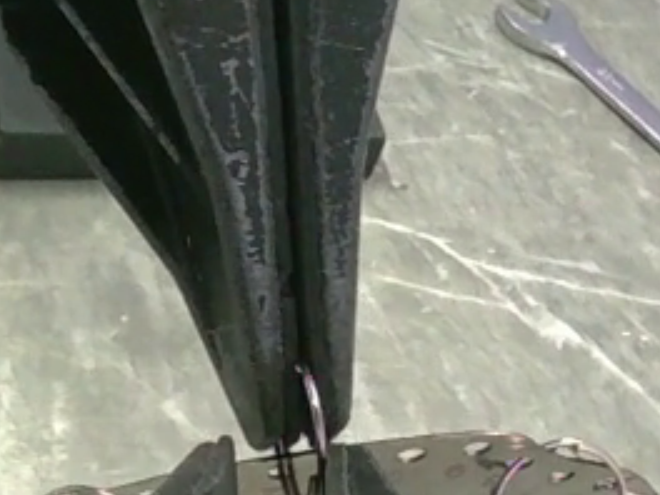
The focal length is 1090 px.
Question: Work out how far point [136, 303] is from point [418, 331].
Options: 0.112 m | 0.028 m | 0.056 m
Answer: 0.112 m

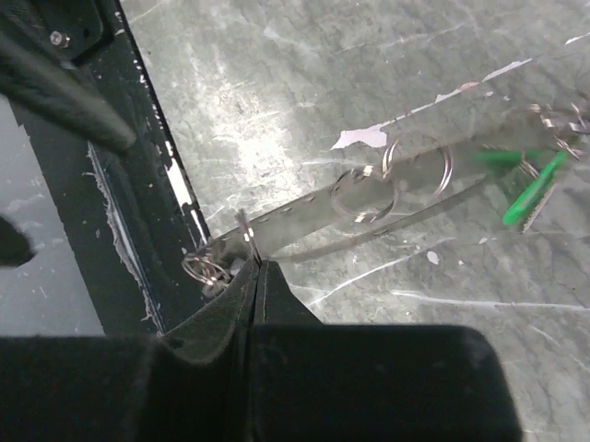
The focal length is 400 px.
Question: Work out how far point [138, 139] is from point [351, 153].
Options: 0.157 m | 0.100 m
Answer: 0.157 m

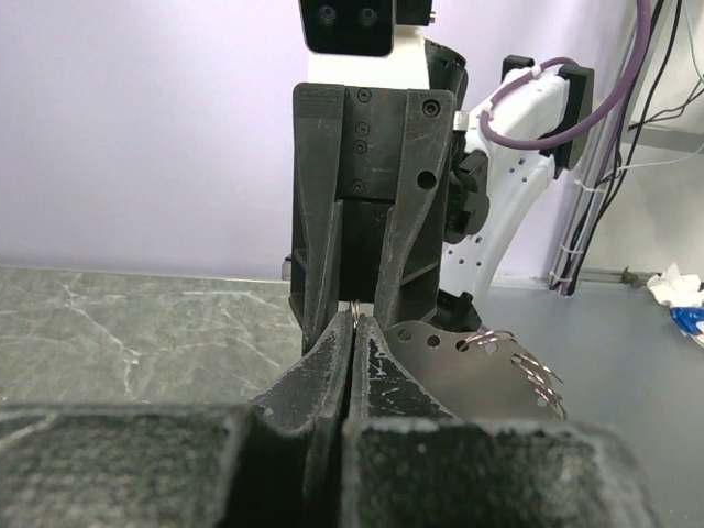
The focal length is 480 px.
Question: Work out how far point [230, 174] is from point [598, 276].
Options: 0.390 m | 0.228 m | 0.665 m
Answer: 0.665 m

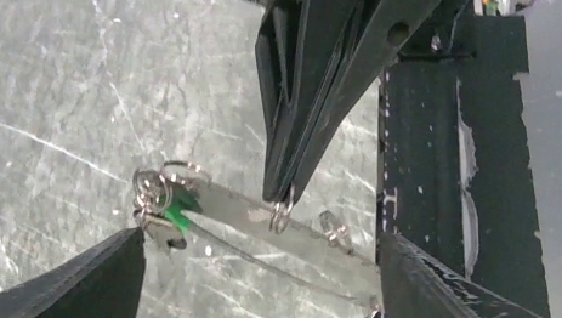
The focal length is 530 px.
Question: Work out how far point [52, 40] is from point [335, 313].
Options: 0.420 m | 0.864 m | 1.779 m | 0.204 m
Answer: 0.420 m

